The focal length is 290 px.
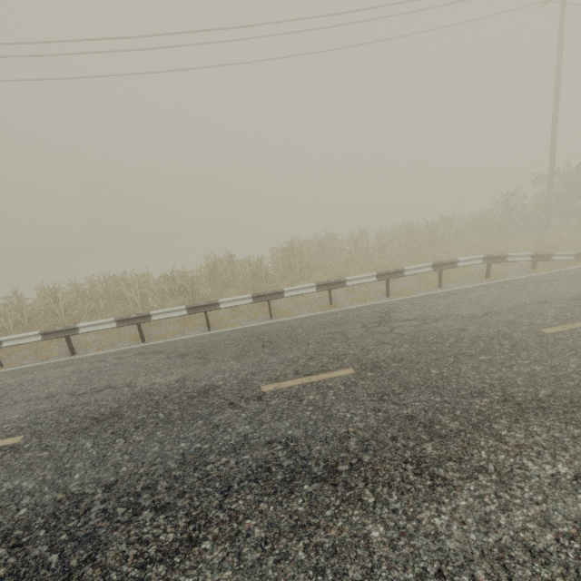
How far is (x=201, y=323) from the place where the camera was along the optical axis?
9.78 meters

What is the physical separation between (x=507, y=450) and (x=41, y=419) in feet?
24.5

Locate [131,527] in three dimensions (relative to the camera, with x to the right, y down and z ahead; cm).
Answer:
(-177, 264, 324)

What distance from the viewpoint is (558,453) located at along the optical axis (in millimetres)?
3430

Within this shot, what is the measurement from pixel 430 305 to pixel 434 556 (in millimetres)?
6552

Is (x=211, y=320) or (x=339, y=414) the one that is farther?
(x=211, y=320)

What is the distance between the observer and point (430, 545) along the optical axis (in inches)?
108

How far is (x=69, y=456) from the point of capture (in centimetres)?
438

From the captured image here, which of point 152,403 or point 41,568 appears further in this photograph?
point 152,403

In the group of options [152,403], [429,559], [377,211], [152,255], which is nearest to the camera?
[429,559]

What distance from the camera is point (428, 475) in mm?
3377

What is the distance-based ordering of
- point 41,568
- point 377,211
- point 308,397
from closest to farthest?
point 41,568
point 308,397
point 377,211

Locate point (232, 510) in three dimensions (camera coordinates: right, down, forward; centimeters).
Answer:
(-65, 248, 328)

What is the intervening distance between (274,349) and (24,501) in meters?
4.58

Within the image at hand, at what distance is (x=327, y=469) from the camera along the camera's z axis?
361cm

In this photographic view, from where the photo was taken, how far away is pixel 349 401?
15.5 feet

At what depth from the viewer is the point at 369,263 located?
44.0 feet

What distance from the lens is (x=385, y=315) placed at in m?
8.02

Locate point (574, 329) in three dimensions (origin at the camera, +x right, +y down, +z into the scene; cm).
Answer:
(575, 80, 589)

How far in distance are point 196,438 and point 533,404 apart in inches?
194

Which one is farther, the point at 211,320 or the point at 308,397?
the point at 211,320
